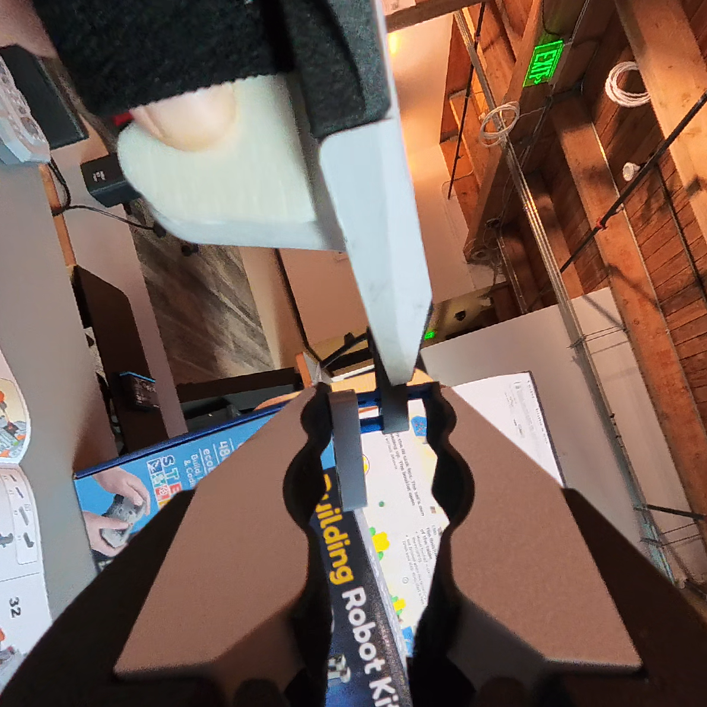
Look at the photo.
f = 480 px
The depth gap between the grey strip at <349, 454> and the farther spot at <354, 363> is 180.8 inches.
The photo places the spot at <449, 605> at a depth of 2.6 inches.
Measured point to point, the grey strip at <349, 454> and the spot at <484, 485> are 2.1 inches apart.
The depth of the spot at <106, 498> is 16.0 inches.
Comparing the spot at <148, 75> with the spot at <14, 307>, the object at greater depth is the spot at <14, 307>.
